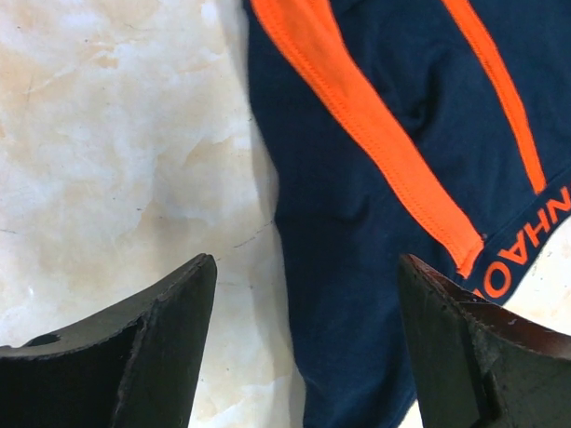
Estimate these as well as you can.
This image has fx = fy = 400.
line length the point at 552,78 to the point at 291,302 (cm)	19.0
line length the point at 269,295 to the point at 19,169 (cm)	10.7
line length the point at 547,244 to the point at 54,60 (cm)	27.0
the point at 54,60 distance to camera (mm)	142
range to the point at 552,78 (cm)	21.6
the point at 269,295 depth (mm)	181
